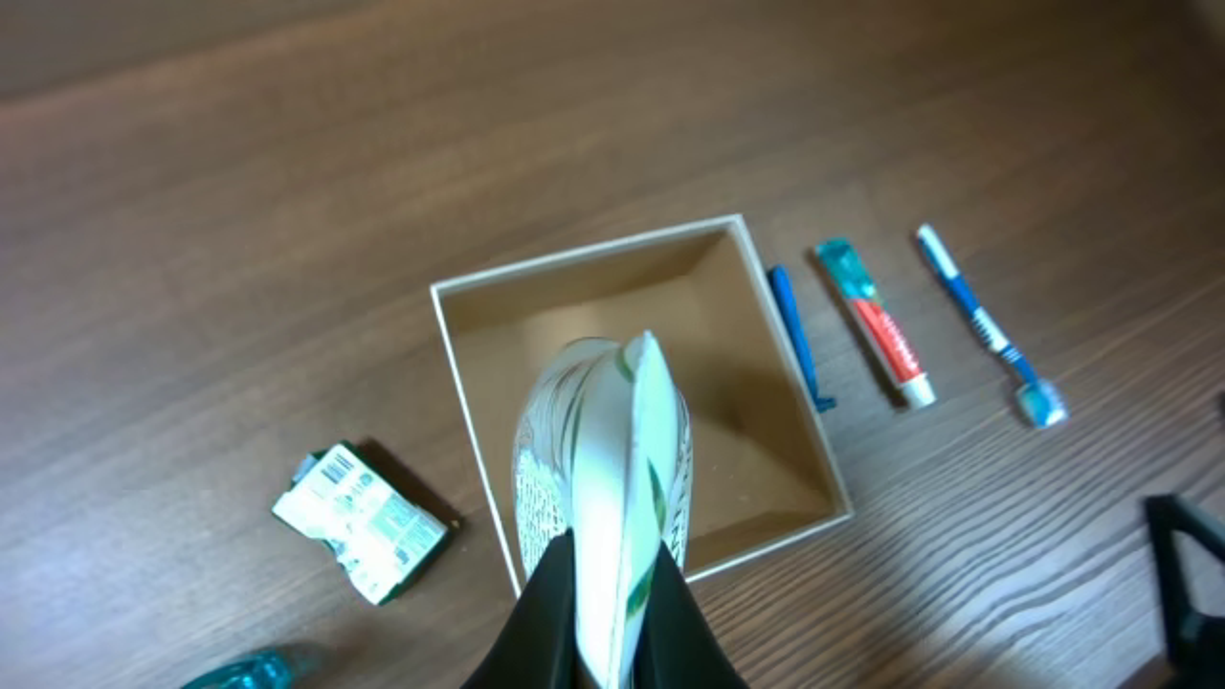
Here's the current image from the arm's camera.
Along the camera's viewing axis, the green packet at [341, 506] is 0.361m out.
